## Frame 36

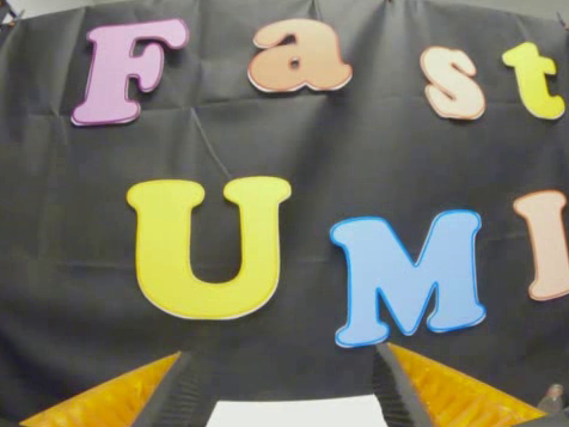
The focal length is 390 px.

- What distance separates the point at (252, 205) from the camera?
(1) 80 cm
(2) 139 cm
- 1
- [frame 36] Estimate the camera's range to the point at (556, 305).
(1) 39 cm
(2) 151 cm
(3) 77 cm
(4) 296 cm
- 3
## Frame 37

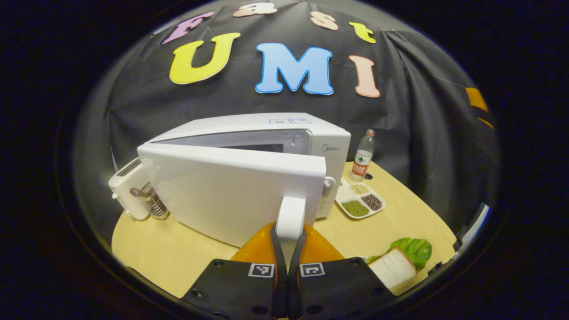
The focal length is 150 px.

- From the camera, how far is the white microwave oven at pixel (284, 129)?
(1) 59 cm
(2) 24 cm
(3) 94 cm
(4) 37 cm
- 2
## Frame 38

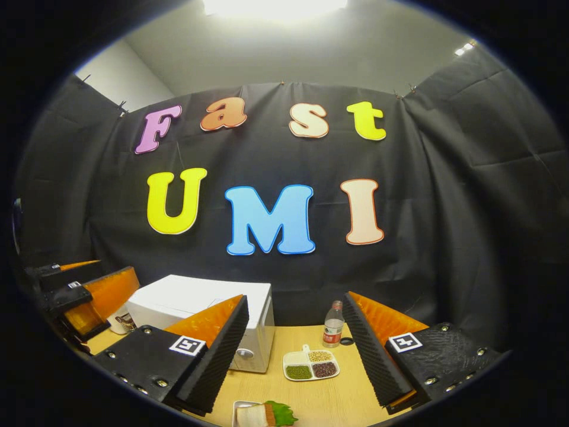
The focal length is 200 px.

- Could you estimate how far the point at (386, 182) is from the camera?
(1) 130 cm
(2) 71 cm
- 2
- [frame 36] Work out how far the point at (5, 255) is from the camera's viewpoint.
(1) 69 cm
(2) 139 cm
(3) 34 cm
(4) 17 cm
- 1
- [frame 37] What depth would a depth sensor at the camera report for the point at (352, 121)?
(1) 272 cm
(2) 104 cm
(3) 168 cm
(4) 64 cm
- 4
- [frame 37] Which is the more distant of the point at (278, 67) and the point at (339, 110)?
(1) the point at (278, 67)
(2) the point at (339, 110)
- 2
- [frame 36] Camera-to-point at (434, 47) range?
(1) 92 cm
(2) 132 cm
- 1
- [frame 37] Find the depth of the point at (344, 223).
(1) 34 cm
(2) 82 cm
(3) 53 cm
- 1
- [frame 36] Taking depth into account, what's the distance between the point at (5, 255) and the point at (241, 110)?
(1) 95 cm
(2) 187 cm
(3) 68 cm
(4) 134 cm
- 3
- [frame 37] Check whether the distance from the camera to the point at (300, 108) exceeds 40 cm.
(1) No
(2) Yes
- 2
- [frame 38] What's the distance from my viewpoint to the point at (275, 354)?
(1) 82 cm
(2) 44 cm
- 2
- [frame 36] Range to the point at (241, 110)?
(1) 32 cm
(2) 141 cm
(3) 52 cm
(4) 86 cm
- 4
